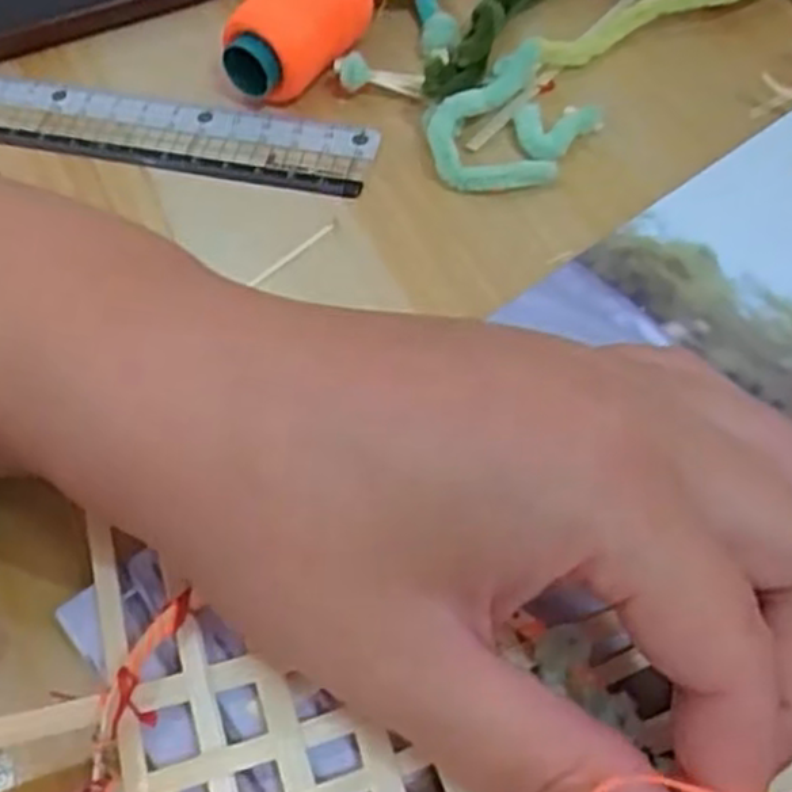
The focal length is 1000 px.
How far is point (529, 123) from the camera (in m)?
0.285
